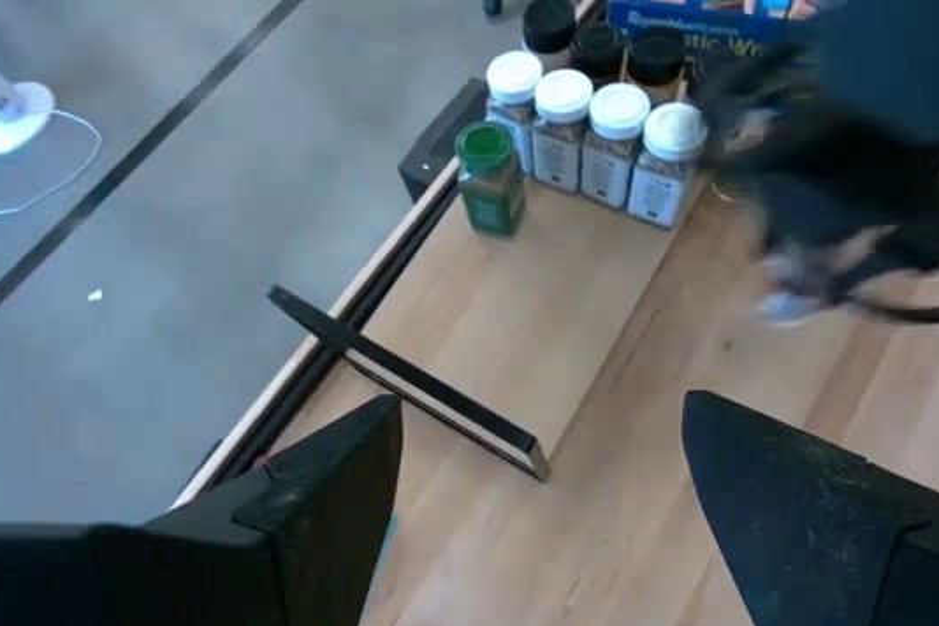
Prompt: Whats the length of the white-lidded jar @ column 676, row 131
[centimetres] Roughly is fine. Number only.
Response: 10

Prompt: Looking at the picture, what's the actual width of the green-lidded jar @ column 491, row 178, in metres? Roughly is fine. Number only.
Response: 0.05

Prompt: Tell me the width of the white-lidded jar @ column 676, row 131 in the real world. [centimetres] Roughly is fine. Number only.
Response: 4

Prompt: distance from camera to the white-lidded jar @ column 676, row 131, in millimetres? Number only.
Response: 410

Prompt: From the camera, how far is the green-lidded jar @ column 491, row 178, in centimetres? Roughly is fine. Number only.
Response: 44

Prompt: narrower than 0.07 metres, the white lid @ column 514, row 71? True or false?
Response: True.

